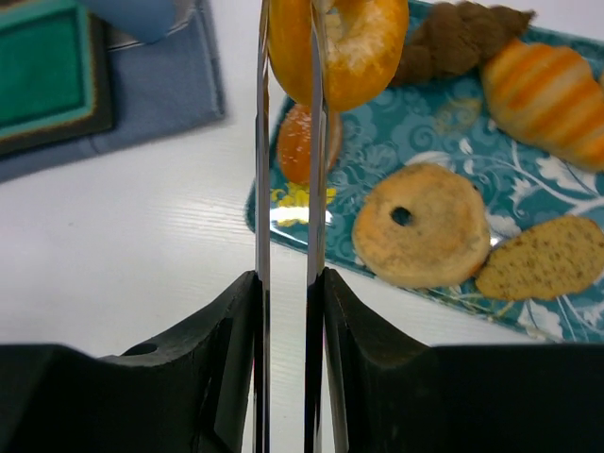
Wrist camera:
| deeper of the teal patterned tray located at column 425, row 142 and the striped croissant located at column 548, row 90 | The teal patterned tray |
| greater camera distance (point column 121, row 310, the seeded slice located at column 542, row 260) | Point column 121, row 310 |
| viewer distance to the brown roll located at column 453, row 42 | 29.4 centimetres |
| relative depth point column 104, row 56 wrt point column 543, row 104 | 9.7 centimetres |
| point column 431, row 126 camera distance | 34.7 centimetres |
| real distance the teal patterned tray located at column 425, row 142 to point column 431, row 126 | 1.6 centimetres |
